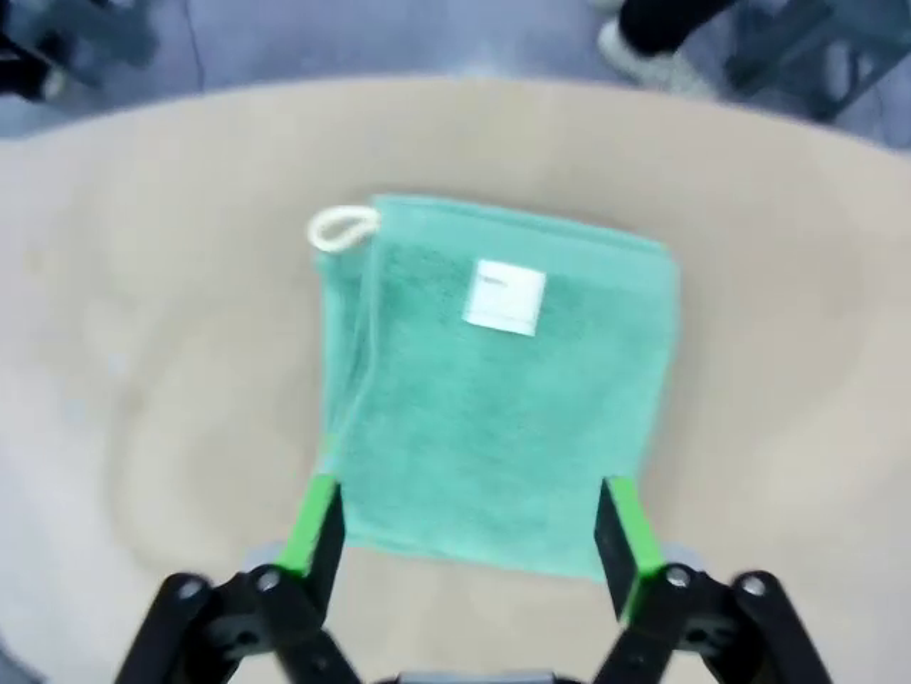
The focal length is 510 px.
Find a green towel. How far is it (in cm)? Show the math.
Position in the image: (476, 438)
Opposite edges: (325, 361), (657, 412)
Apparent span = √((657 − 325)² + (412 − 361)²) = 336 px
Physical span ≈ 17.5 cm
Depth = focal length × physical span ÷ apparent span = 510 × 17.5 ÷ 336 = 26.6 cm
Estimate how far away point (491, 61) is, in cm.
104.7
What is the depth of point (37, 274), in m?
0.30
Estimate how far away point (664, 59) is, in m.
0.94
